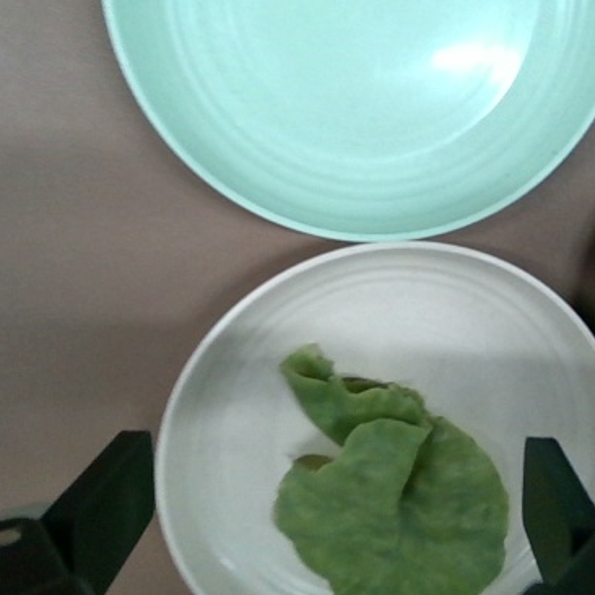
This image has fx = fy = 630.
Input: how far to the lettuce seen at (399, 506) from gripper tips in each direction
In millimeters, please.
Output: 19 mm to the right, 68 mm down and 104 mm forward
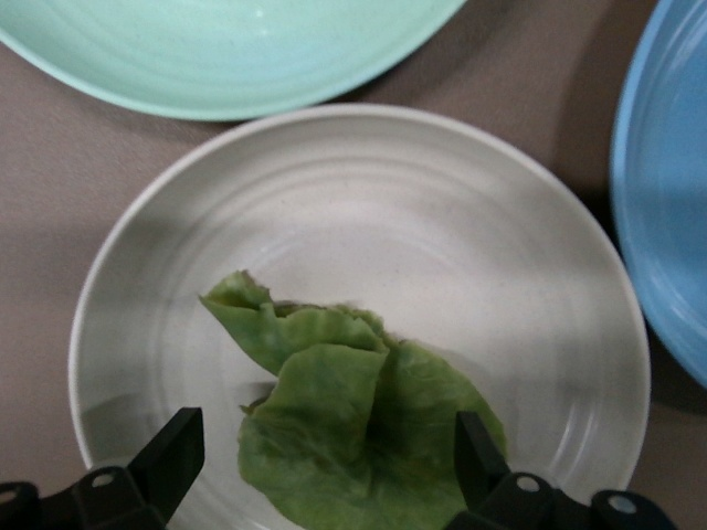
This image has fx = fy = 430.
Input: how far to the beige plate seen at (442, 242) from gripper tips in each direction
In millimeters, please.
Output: 41 mm to the right, 73 mm up and 3 mm back
